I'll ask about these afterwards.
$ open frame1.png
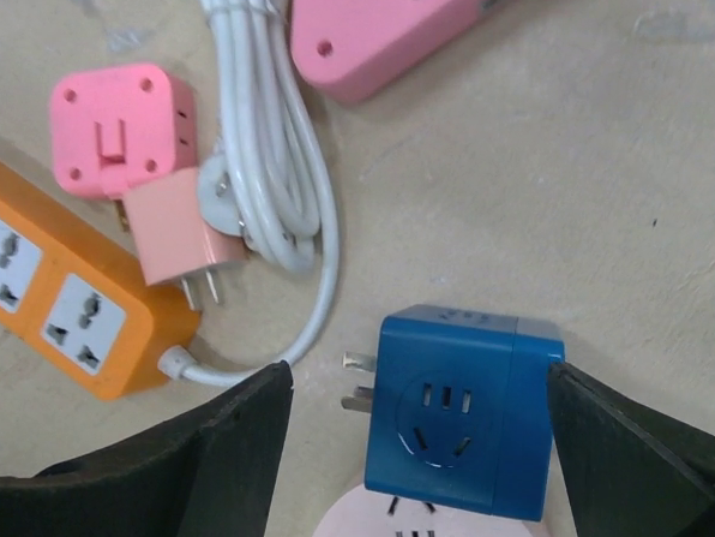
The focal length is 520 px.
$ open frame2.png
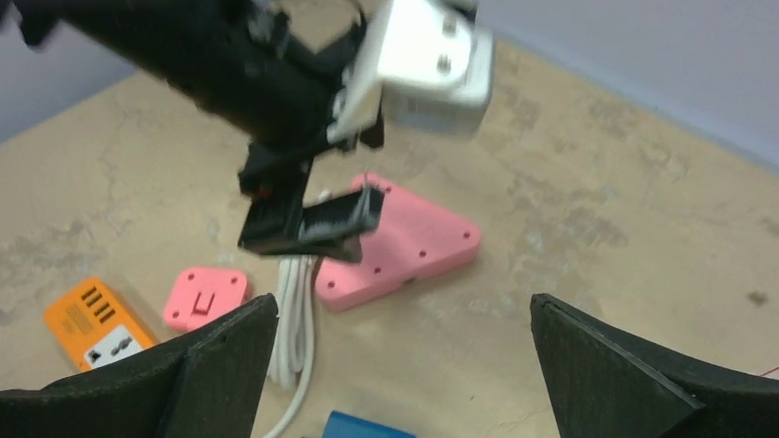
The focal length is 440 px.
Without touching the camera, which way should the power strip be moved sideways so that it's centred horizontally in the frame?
Right
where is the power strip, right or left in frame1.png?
Left
